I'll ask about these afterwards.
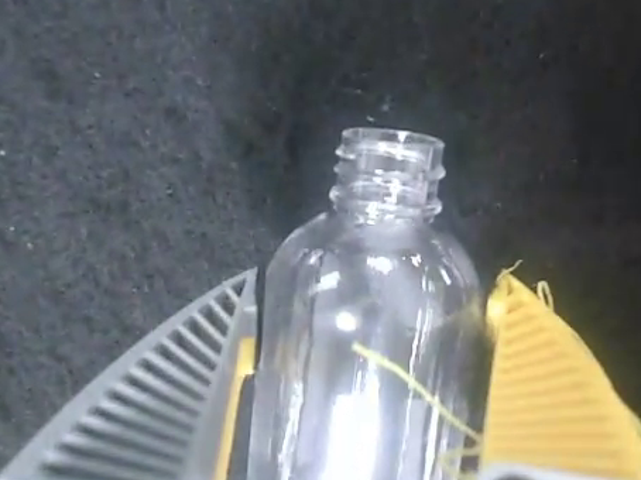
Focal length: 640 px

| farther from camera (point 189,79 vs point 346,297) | Point 189,79. |
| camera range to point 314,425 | 114 millimetres. |
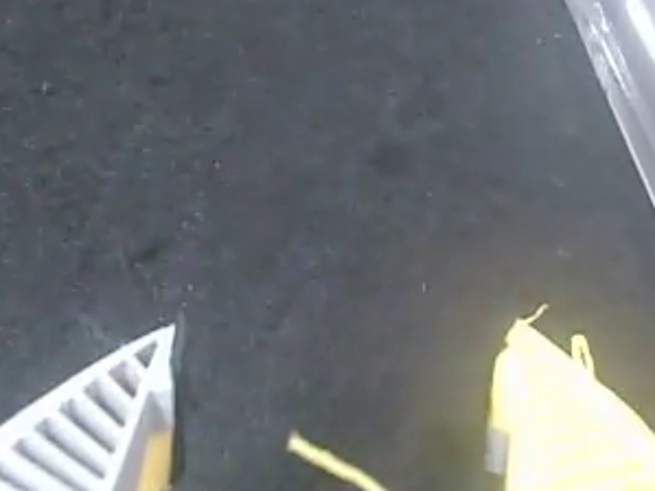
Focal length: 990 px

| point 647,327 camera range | 236 millimetres. |
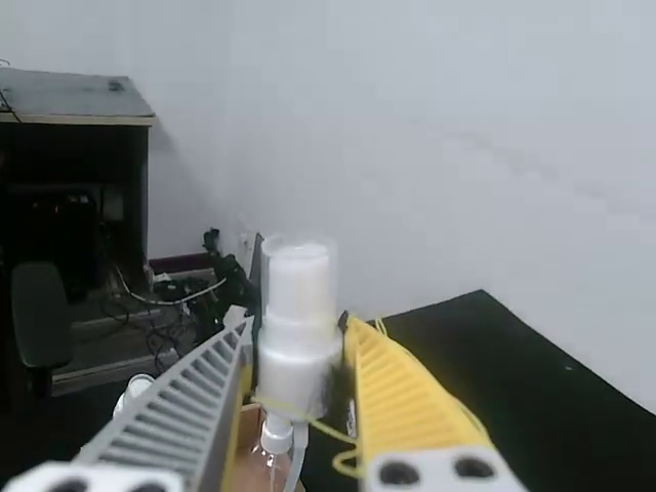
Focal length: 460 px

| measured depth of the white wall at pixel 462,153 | 821 millimetres. |
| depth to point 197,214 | 1875 millimetres. |
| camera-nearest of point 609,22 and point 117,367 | Point 609,22. |
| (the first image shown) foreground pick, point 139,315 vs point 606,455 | Point 606,455. |
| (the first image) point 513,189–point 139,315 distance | 93 millimetres. |
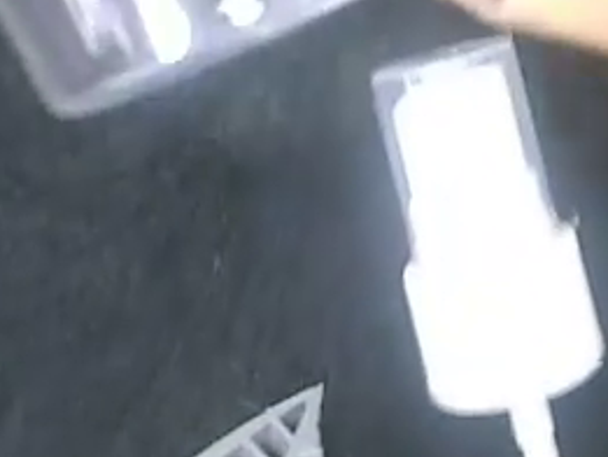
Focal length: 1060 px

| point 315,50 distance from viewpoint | 140 millimetres. |
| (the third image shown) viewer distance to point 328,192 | 1194 millimetres. |
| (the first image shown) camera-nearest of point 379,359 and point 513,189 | Point 379,359. |
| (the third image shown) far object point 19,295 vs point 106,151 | Point 106,151. |
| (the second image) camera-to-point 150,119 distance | 226 millimetres. |
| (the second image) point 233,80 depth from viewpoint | 235 millimetres. |
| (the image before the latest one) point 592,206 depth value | 648 millimetres. |
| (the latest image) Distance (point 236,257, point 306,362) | 18 millimetres. |
